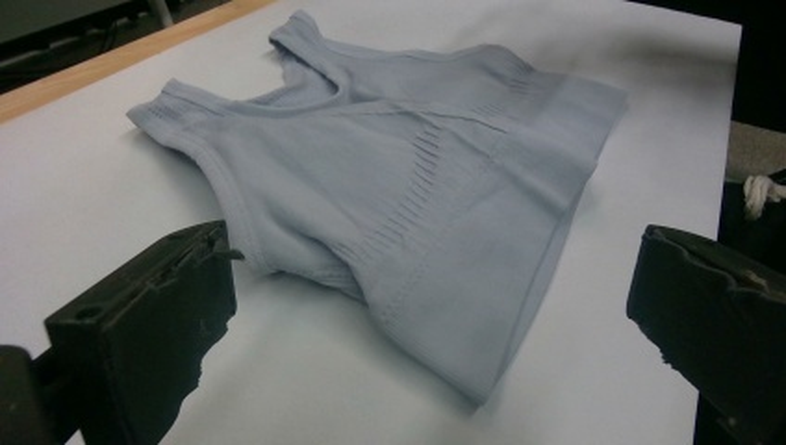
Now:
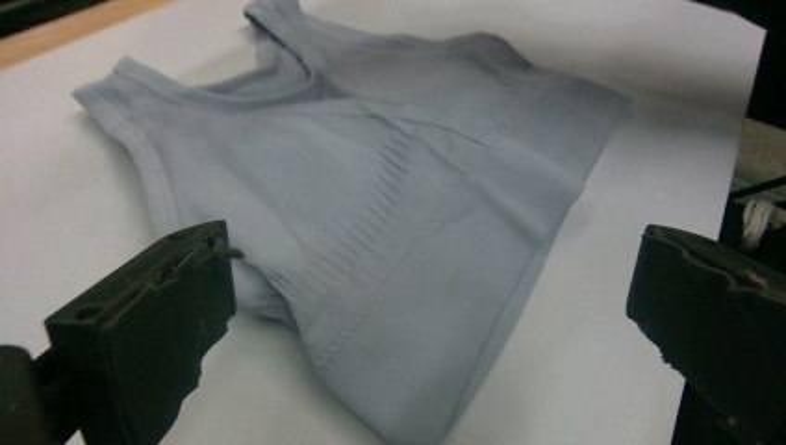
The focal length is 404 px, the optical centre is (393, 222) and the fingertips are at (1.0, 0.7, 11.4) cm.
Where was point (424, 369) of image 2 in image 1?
[474, 321]
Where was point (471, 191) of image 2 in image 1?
[498, 172]
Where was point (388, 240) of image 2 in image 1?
[430, 215]
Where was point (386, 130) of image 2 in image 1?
[417, 124]
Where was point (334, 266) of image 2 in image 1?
[386, 237]
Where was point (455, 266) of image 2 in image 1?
[490, 235]
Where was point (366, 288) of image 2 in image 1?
[416, 254]
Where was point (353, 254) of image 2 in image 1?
[400, 228]
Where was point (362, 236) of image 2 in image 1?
[407, 213]
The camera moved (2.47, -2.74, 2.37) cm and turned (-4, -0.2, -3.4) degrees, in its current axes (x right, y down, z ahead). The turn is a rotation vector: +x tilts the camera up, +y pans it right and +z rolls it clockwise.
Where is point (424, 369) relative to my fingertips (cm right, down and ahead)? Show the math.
In image 1: (474, 321)
Lens distortion: small
With the camera's turn undone = (474, 321) rotated by (4, 0.2, 3.4) degrees = (469, 296)
Shift in y = 296 - 369 = -73 px
Pixels from centre = 296 - 222 = 74 px
Depth = (focal length * move down - pixels from centre * move ahead) / shift = (404 * (-2.74) - 74 * 2.37) / (-73) = (-1106.96 - 175.38) / (-73) = -1282.34 / (-73) = 17.6 cm
Right of the camera = (x - centre x) * depth / focal length = (424 - 393) * 17.6 / 404 = 1.4 cm
Down from the camera = (y - centre y) * depth / focal length = (369 - 222) * 17.6 / 404 = 6.4 cm
Offset = (right, down, depth) - fingertips = (1.4, 6.4, 17.6) - (1.0, 0.7, 11.4) = (0.4, 5.7, 6.2) cm
Between the fingers? no
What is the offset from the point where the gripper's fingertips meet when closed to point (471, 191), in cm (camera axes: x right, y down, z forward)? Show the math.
In image 1: (498, 172)
Lens distortion: small
With the camera's turn undone = (498, 172) rotated by (4, 0.2, 3.4) degrees = (504, 149)
Shift in y = 149 - 191 = -42 px
Pixels from centre = 149 - 222 = -73 px
Depth = (focal length * move down - pixels from centre * move ahead) / shift = (404 * (-2.74) - (-73) * 2.37) / (-42) = (-1106.96 - (-173.01)) / (-42) = -933.95 / (-42) = 22.2 cm
Right of the camera = (x - centre x) * depth / focal length = (471 - 393) * 22.2 / 404 = 4.3 cm
Down from the camera = (y - centre y) * depth / focal length = (191 - 222) * 22.2 / 404 = -1.7 cm
Offset = (right, down, depth) - fingertips = (4.3, -1.7, 22.2) - (1.0, 0.7, 11.4) = (3.3, -2.4, 10.8) cm
Between the fingers? no
